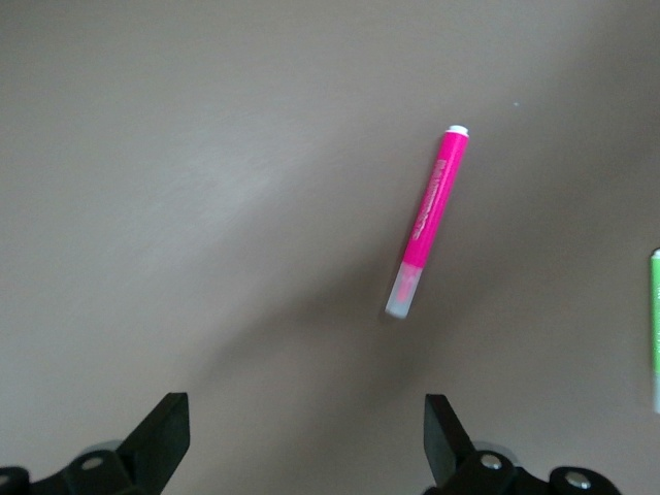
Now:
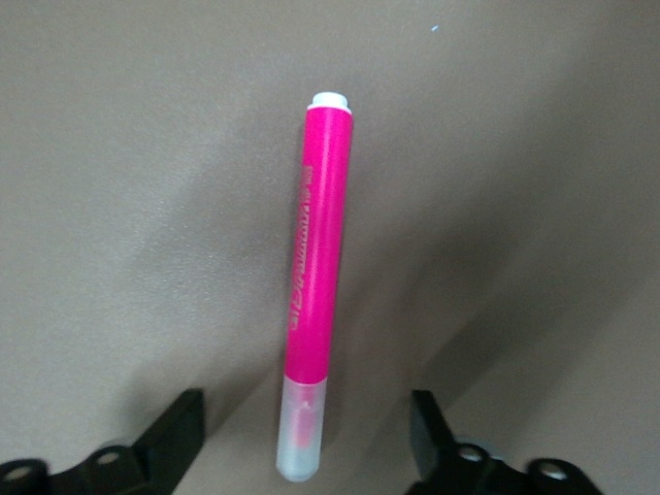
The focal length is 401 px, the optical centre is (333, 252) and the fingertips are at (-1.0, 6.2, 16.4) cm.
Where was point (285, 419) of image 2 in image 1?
[396, 284]
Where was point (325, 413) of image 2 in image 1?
[417, 286]
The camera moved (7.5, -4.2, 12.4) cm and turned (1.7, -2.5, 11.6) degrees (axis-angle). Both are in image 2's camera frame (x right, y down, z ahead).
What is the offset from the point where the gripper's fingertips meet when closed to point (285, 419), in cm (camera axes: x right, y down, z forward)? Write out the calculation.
In image 1: (396, 284)
Lens distortion: small
Without the rotation = (396, 284) rotated by (-1.7, 2.5, -11.6) degrees = (421, 281)
Parallax in y = 281 − 419 = -138 px
Pixels from centre = 281 − 252 = 29 px
Depth = (focal length × move down − pixels from centre × move ahead) / parallax = (401 × (-4.2) − 29 × 12.4) / (-138) = (-1684.2 − 359.6) / (-138) = -2043.8 / (-138) = 14.8 cm
Right of the camera = (x − centre x) × depth / focal length = (285 − 333) × 14.8 / 401 = -1.8 cm
Down from the camera = (y − centre y) × depth / focal length = (419 − 252) × 14.8 / 401 = 6.2 cm
Offset = (right, down, depth) − fingertips = (-1.8, 6.2, 14.8) − (-1.0, 6.2, 16.4) = (-0.8, 0.0, -1.6) cm
Would the fingertips close on that exact spot? yes
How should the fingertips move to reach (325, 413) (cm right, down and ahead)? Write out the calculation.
In image 1: (417, 286)
Lens distortion: small
Without the rotation = (417, 286) rotated by (-1.7, 2.5, -11.6) degrees = (442, 279)
Parallax in y = 279 − 413 = -134 px
Pixels from centre = 279 − 252 = 27 px
Depth = (focal length × move down − pixels from centre × move ahead) / parallax = (401 × (-4.2) − 27 × 12.4) / (-134) = (-1684.2 − 334.8) / (-134) = -2019 / (-134) = 15.1 cm
Right of the camera = (x − centre x) × depth / focal length = (325 − 333) × 15.1 / 401 = -0.3 cm
Down from the camera = (y − centre y) × depth / focal length = (413 − 252) × 15.1 / 401 = 6.1 cm
Offset = (right, down, depth) − fingertips = (-0.3, 6.1, 15.1) − (-1.0, 6.2, 16.4) = (0.7, -0.1, -1.3) cm
Would the fingertips close on that exact spot? yes
